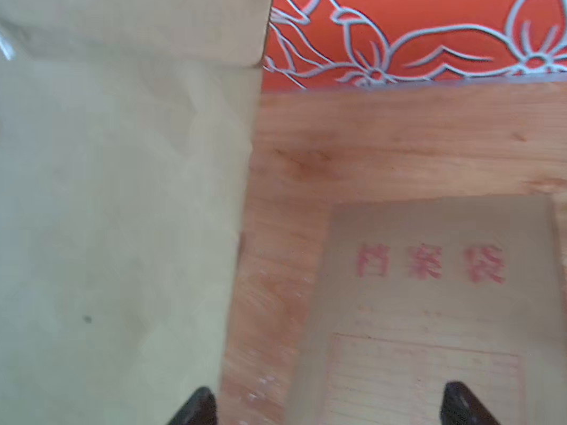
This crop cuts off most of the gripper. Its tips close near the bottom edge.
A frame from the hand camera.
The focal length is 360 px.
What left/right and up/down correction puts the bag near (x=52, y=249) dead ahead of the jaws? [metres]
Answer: Left 0.120 m, up 0.002 m.
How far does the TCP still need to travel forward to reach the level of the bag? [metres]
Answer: 0.065 m.
